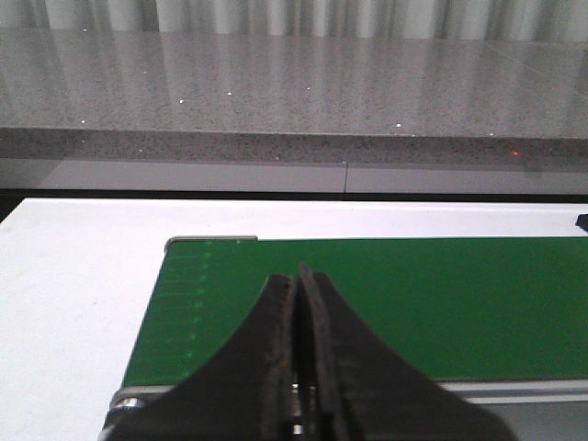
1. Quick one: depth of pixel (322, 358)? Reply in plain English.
Pixel (322, 358) lies at roughly 80 millimeters from the camera.
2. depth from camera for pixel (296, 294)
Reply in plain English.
In this image, the depth of pixel (296, 294) is roughly 118 millimeters.
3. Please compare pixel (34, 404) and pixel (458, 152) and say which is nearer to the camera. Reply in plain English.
Depth-wise, of pixel (34, 404) and pixel (458, 152), the nearer is pixel (34, 404).
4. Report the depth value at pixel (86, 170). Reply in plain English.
The camera's distance to pixel (86, 170) comes out to 572 millimeters.
